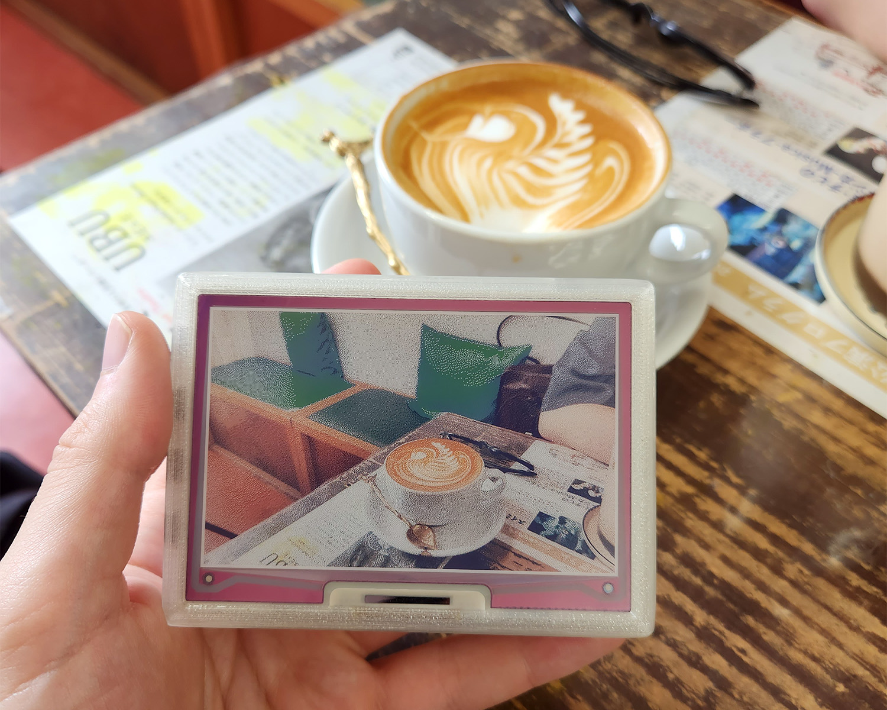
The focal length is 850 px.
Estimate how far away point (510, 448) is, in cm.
21.9
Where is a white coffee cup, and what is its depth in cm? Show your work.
Location: (552, 249)
Endpoints: (381, 196), (725, 241)
Size in pixels = sqrt((725 - 381)^2 + (241 - 196)^2) = 347 px
Physical size: about 11.2 cm
Depth = focal length * physical size / size in pixels = 850 * 11.2 / 347 = 27.4 cm
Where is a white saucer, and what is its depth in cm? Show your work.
Location: (354, 243)
Endpoints: (315, 222), (702, 321)
Size in pixels = sqrt((702 - 315)^2 + (321 - 222)^2) = 399 px
Physical size: about 14.2 cm
Depth = focal length * physical size / size in pixels = 850 * 14.2 / 399 = 30.3 cm
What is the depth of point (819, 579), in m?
0.248
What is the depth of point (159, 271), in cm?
31.4
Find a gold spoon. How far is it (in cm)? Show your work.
Location: (363, 194)
Endpoints: (328, 131), (395, 273)
Size in pixels = sqrt((395 - 328)^2 + (273 - 131)^2) = 157 px
Physical size: about 5.9 cm
Depth = focal length * physical size / size in pixels = 850 * 5.9 / 157 = 31.9 cm
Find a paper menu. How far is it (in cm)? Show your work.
Location: (216, 182)
Endpoints: (60, 274), (443, 54)
Size in pixels = sqrt((443 - 60)^2 + (274 - 54)^2) = 442 px
Physical size: about 17.7 cm
Depth = focal length * physical size / size in pixels = 850 * 17.7 / 442 = 34.0 cm
